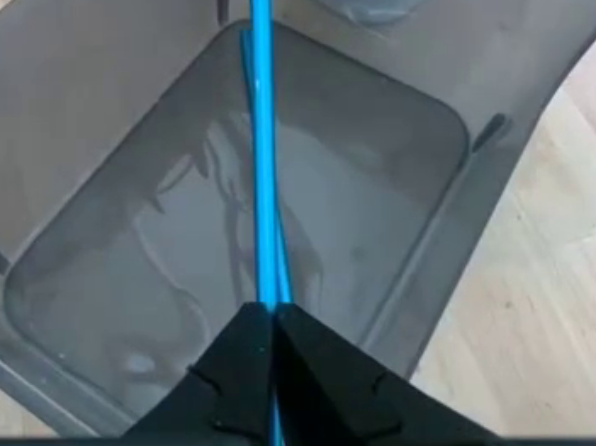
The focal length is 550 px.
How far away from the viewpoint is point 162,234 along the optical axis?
0.202 m

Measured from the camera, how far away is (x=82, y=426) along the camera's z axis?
166mm

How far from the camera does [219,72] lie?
0.779ft

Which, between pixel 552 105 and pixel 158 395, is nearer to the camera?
pixel 158 395

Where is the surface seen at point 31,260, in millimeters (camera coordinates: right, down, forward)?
(-98, 14, 189)

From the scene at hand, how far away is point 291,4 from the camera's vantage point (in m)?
0.251

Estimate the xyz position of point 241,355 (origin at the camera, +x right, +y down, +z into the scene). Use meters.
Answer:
(-0.008, 0.019, 0.079)

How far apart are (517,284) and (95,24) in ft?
0.573

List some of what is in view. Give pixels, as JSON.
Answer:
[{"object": "thin blue brush", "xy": [260, 124]}]

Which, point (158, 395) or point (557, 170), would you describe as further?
point (557, 170)

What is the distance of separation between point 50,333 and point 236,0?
0.530ft

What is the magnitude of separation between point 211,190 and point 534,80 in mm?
121

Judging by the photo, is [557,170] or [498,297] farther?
[557,170]

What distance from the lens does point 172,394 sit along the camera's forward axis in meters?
0.065

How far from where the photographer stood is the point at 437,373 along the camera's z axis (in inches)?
7.67

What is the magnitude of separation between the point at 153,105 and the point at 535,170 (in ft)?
0.521

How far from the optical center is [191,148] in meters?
0.219

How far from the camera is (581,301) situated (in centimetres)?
21.6
